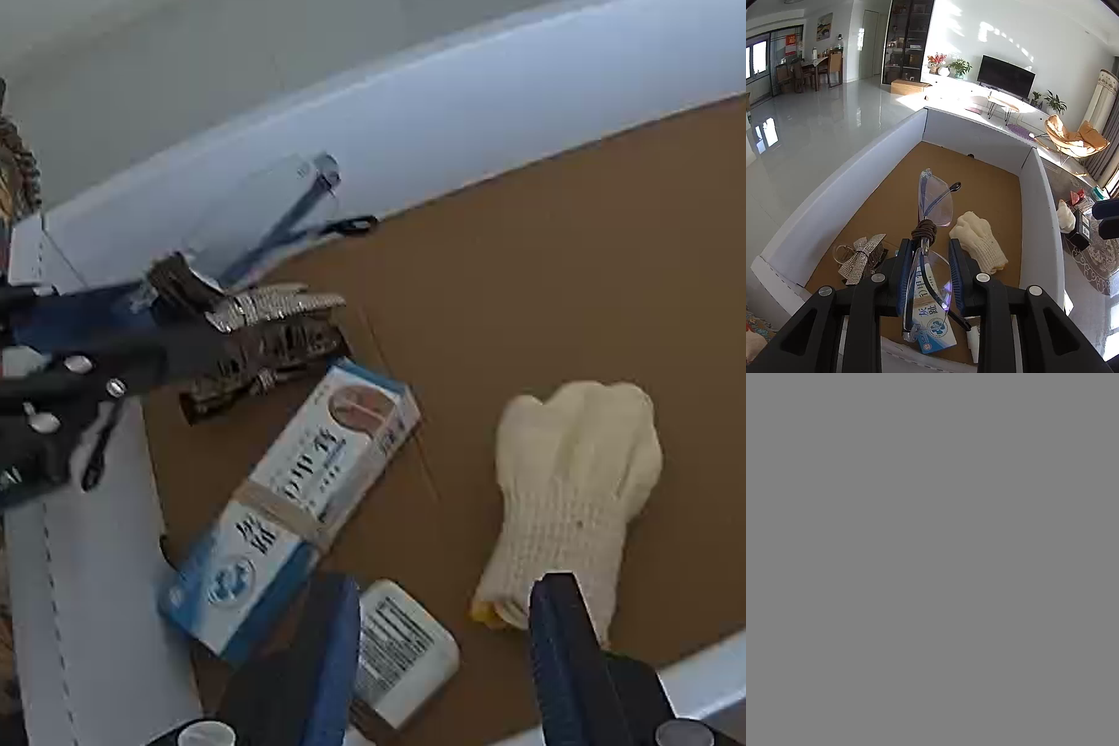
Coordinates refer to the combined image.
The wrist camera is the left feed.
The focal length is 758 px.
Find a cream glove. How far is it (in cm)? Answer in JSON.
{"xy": [573, 494], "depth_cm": 28.4}
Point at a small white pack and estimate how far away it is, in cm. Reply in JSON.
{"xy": [408, 654], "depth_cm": 28.4}
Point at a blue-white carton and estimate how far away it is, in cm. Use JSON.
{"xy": [291, 507], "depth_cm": 31.5}
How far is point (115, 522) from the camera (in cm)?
30.9
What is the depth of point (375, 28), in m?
1.53
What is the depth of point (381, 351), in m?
0.38
